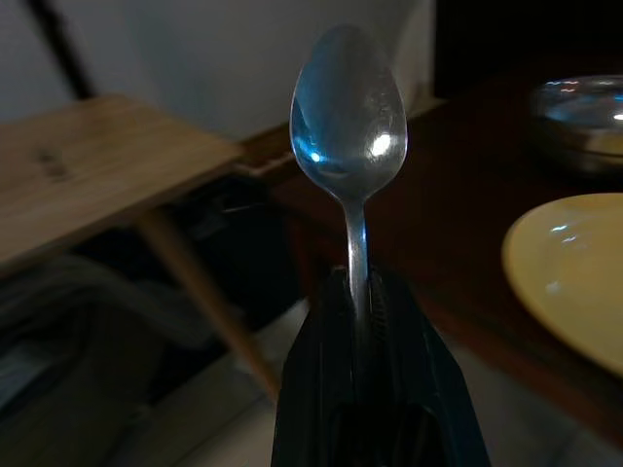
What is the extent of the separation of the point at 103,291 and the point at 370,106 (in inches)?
36.70

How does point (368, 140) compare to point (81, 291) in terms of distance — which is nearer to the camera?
point (368, 140)

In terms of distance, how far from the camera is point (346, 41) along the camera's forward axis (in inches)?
5.08

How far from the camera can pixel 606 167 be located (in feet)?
1.251

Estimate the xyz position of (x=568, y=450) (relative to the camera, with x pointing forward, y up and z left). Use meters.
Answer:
(0.809, -0.463, -0.526)

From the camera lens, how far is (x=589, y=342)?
256 mm

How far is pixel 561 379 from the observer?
0.267m

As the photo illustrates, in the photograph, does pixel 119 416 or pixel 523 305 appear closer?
pixel 523 305

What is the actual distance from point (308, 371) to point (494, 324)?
0.263 meters

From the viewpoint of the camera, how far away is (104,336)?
2.774ft

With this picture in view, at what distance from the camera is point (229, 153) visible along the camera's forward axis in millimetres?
565

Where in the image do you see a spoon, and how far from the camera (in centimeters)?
(348, 117), 12.4 centimeters

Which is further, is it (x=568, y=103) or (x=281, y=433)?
(x=568, y=103)

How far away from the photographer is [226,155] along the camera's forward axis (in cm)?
55.9

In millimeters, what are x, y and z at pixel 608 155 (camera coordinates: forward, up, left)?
(374, 69, -282)

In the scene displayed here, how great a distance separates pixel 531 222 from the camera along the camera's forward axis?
0.345 metres

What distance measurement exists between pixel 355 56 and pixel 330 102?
0.017m
